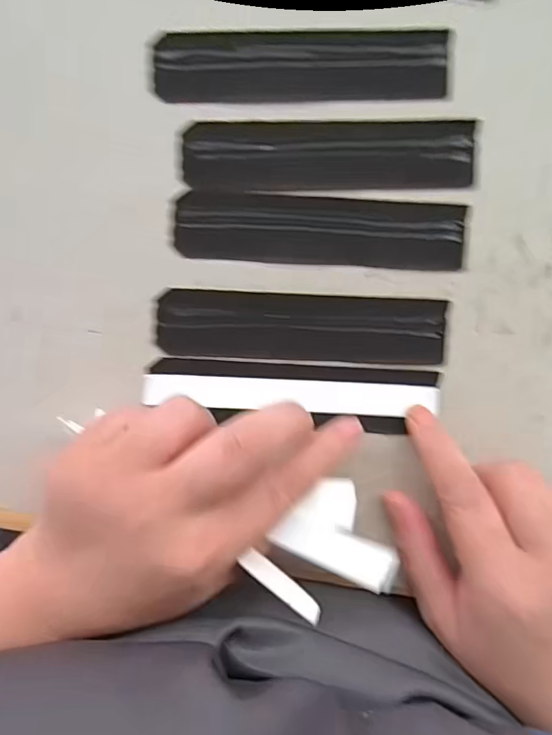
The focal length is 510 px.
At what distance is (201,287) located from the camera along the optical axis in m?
0.242

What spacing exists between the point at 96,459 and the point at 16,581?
0.221ft

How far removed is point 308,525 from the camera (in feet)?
0.690

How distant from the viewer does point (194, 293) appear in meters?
0.244

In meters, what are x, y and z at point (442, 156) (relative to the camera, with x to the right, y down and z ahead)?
(0.080, -0.101, 0.243)

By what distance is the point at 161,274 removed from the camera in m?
0.242

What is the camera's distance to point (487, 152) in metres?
0.241

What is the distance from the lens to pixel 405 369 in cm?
24.8

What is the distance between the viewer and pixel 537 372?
24.5cm

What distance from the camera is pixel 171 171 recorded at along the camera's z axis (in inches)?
9.52

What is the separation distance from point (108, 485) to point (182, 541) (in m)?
0.034

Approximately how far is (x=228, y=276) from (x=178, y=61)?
0.103m

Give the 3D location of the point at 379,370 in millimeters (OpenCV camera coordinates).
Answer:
(51, 2, 251)

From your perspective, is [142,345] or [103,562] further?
[142,345]

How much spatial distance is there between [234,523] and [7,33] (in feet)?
0.837

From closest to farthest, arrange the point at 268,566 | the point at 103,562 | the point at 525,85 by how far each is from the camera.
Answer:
the point at 103,562, the point at 268,566, the point at 525,85

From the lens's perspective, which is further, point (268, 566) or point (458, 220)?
point (458, 220)

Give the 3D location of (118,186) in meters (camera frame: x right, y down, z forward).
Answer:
(-0.076, -0.088, 0.245)

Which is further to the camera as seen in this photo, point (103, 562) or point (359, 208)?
point (359, 208)

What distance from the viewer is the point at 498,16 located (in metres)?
0.238

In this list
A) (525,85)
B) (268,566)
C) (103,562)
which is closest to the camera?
(103,562)

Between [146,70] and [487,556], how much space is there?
0.264m

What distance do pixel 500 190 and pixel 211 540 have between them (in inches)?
8.09
